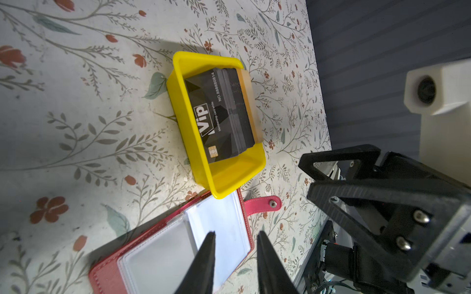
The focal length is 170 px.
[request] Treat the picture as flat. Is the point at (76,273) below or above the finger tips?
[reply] Below.
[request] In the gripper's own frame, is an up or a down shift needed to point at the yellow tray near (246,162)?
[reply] Down.
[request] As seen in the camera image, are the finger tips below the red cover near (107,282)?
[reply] No.
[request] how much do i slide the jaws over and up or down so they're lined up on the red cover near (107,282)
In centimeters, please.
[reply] Left by 9.2 centimetres and down by 4.7 centimetres.
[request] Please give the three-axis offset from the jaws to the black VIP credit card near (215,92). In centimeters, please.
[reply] Left by 1.9 centimetres, up by 5.9 centimetres and forward by 11.2 centimetres.
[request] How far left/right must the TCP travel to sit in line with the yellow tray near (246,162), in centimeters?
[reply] Right by 1.7 centimetres.
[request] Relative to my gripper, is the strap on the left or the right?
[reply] Right.
